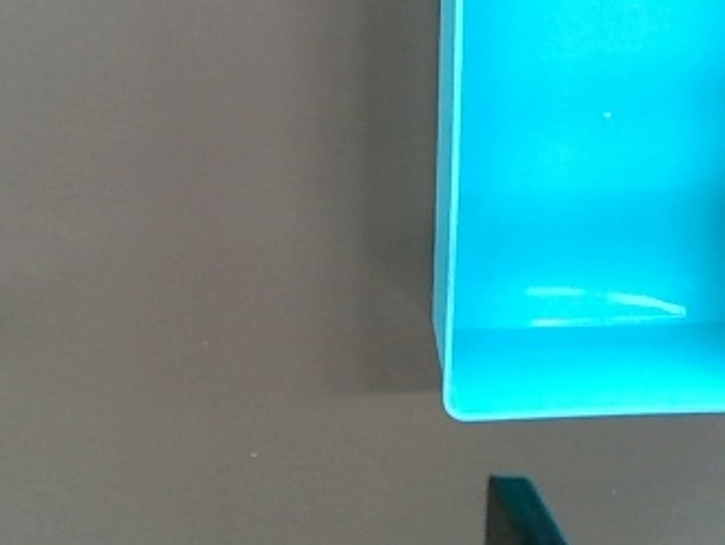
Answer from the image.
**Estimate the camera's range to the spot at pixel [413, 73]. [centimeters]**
54 centimeters.

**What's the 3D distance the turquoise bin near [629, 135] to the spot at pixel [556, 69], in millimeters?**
68 millimeters.

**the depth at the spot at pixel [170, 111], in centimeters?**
54 centimeters.

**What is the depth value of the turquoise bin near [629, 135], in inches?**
22 inches.

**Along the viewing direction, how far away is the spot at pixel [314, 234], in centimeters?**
58 centimeters.

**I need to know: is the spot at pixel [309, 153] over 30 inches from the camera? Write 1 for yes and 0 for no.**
0

